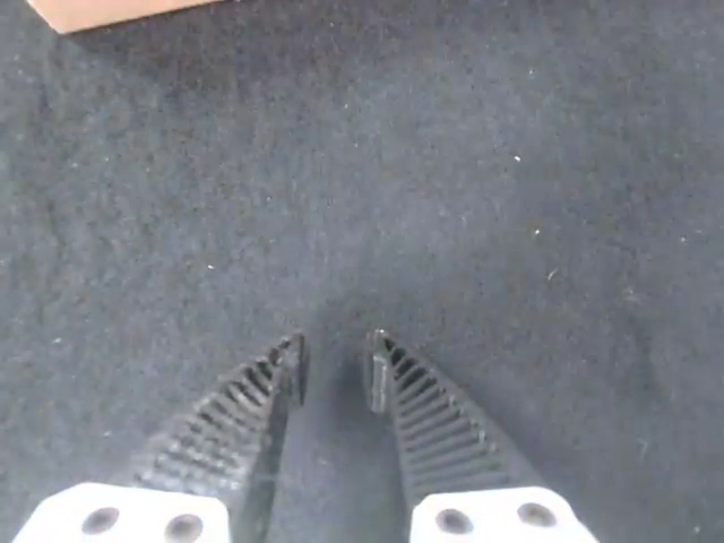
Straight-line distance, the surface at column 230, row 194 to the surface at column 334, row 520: 10 cm.
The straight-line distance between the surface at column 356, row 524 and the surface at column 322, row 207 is 9 cm.
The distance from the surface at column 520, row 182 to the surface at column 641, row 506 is 10 cm.
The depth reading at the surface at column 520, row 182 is 16 cm.
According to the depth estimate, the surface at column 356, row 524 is 15 cm from the camera.
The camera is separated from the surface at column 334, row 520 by 15 cm.
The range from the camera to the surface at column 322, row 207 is 16 cm.
